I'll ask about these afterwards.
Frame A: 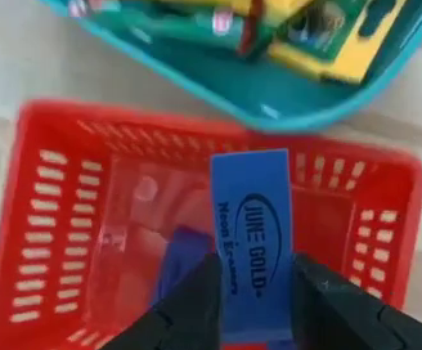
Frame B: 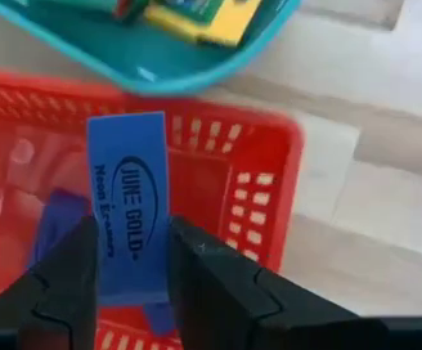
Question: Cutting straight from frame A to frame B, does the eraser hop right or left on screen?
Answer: Left

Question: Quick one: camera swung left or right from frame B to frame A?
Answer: Left

